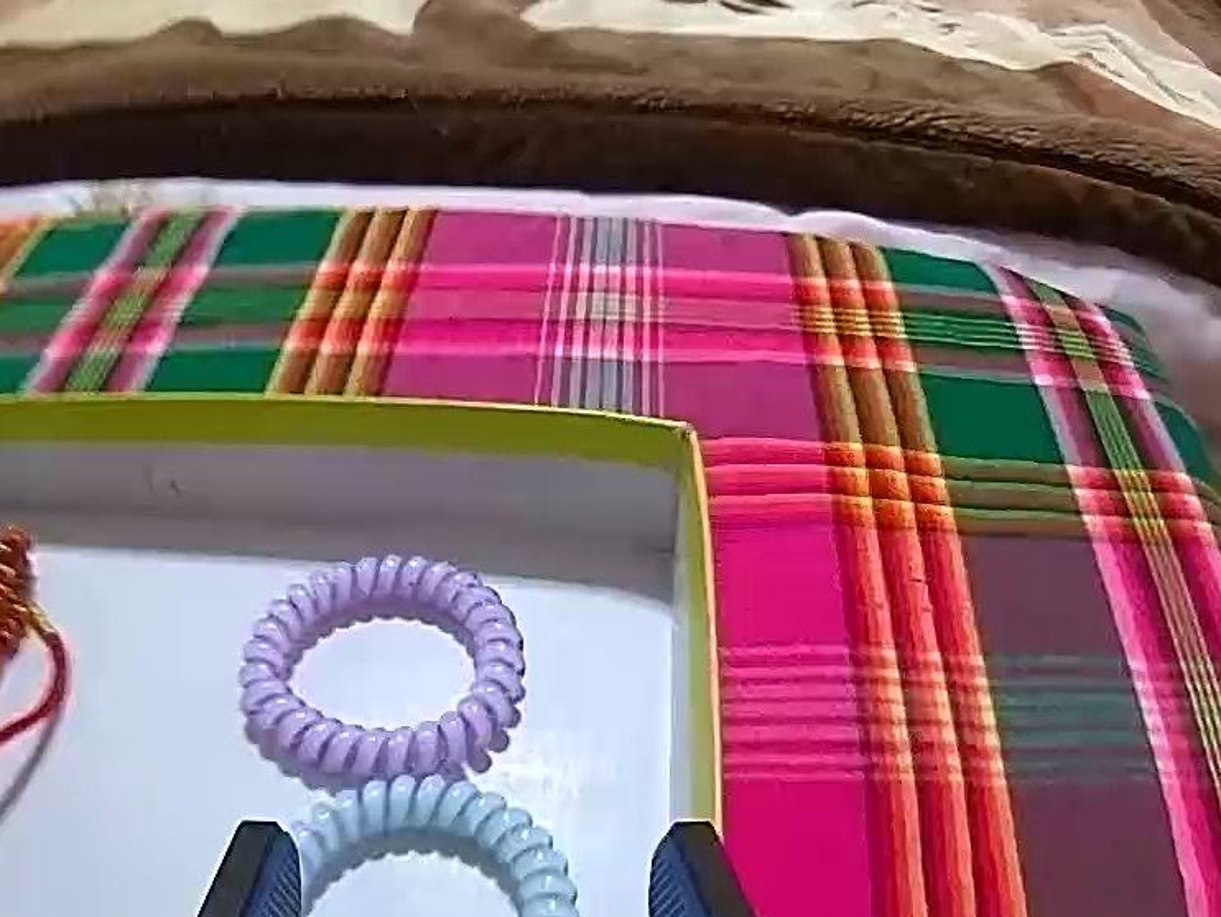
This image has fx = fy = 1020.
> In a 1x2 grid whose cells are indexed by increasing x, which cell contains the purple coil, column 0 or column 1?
Column 0.
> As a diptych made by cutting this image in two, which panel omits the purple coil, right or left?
Right.
